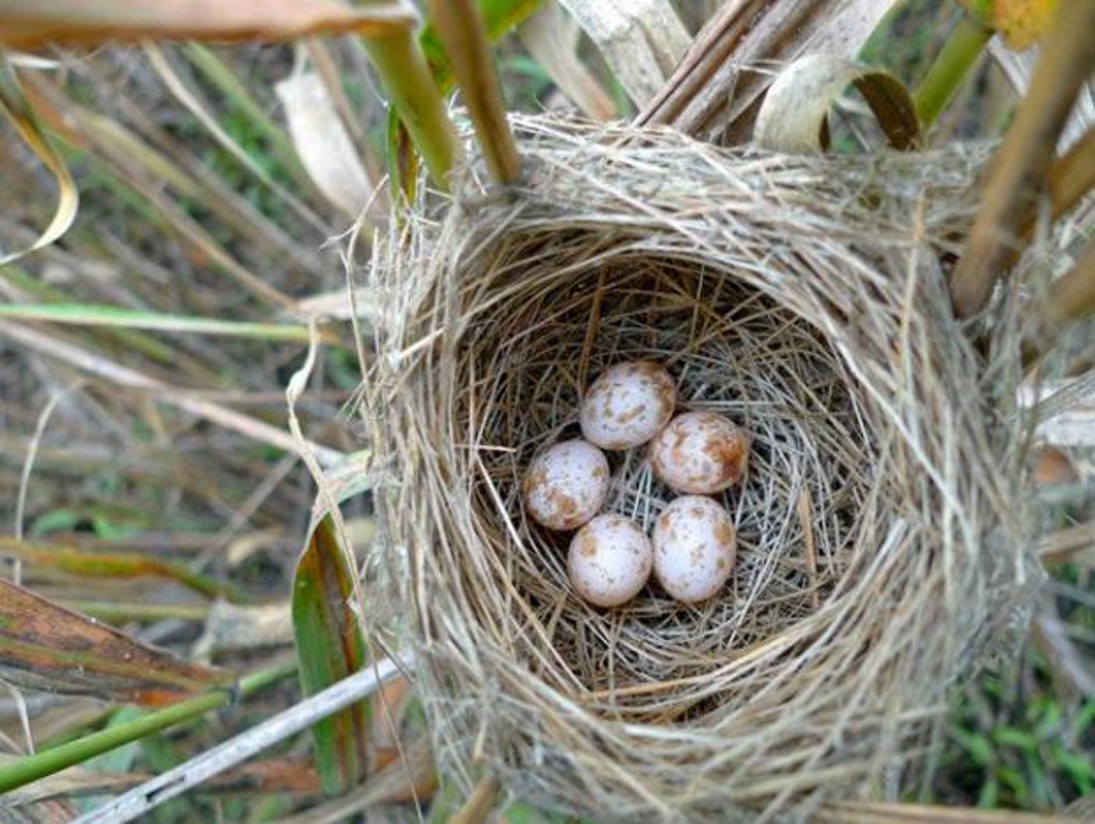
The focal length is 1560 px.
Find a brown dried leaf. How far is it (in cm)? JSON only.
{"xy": [819, 94], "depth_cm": 19.4}
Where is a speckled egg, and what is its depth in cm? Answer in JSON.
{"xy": [694, 549], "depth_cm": 24.2}
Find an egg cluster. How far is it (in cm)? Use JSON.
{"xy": [671, 460], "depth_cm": 24.8}
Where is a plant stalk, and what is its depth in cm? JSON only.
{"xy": [416, 101], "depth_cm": 18.5}
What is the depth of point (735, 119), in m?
0.215
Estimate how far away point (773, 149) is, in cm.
20.4
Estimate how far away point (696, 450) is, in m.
0.245
